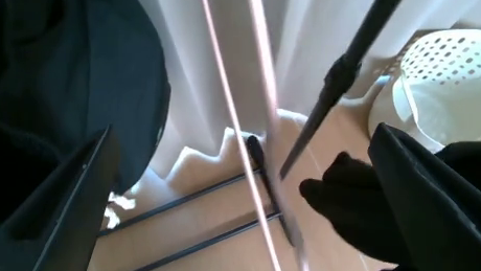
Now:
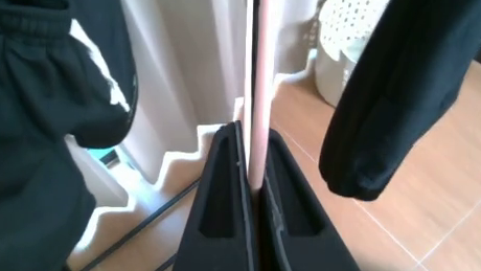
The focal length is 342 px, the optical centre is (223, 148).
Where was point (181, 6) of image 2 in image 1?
[242, 29]
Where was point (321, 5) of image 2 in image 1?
[408, 42]
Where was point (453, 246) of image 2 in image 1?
out of view
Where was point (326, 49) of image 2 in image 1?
[395, 100]
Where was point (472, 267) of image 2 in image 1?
out of view
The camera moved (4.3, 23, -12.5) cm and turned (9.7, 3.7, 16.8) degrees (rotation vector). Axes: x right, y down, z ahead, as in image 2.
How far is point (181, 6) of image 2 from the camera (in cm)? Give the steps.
Match in image 1: (242, 29)
Lens distortion: small
Without the rotation = (242, 29) rotated by (-9.7, -3.7, -16.8) degrees = (194, 93)
Shift in y = 93 - 6 = 87 px
Pixels from centre = 93 - 148 = -55 px
Depth = (focal length * move down - pixels from centre * move ahead) / shift = (342 * 23 - (-55) * (-12.5)) / 87 = (7866 - 687.5) / 87 = 7178.5 / 87 = 82.5 cm
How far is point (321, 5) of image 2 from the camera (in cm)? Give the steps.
Match in image 1: (408, 42)
Lens distortion: small
Without the rotation = (408, 42) rotated by (-9.7, -3.7, -16.8) degrees = (346, 63)
Shift in y = 63 - 5 = 58 px
Pixels from centre = 63 - 148 = -85 px
Depth = (focal length * move down - pixels from centre * move ahead) / shift = (342 * 23 - (-85) * (-12.5)) / 58 = (7866 - 1062.5) / 58 = 6803.5 / 58 = 117.3 cm
